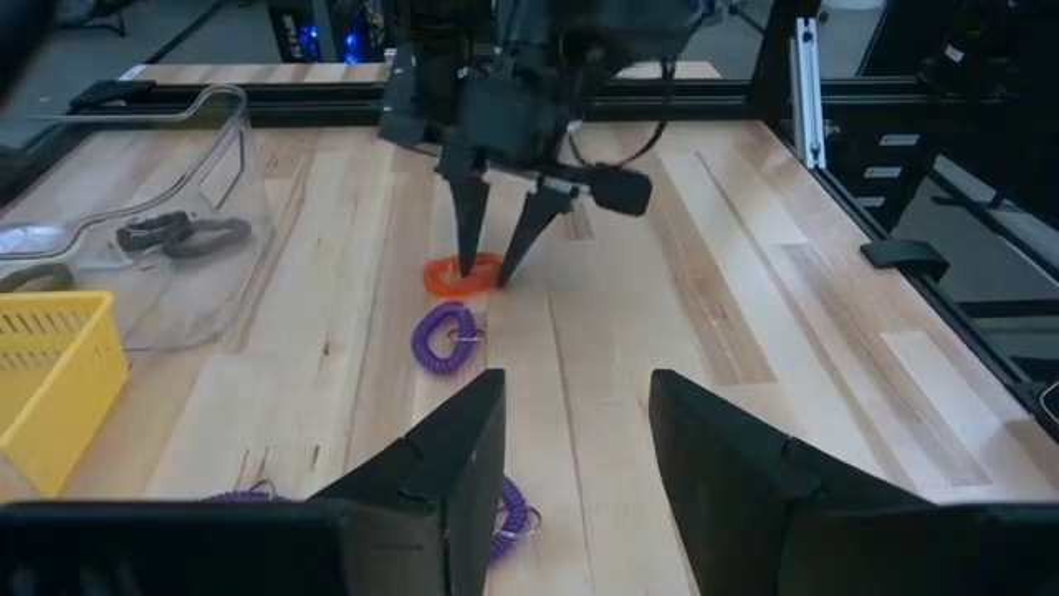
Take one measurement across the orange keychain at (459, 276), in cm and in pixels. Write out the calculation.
Real size ≈ 5.6 cm
Endpoints: (423, 281), (499, 272)
Size in the image = √((499 − 423)² + (281 − 272)²) = 77 px
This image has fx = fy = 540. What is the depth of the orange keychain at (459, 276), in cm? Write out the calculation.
Depth = focal length × real size ÷ size in the image = 540 × 5.6 ÷ 77 = 39.3 cm
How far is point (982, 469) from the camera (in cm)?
29.2
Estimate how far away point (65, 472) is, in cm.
27.4
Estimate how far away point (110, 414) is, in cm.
30.7
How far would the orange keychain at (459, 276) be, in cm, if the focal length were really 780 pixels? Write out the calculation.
Depth = focal length × real size ÷ size in the image = 780 × 5.6 ÷ 77 = 56.7 cm
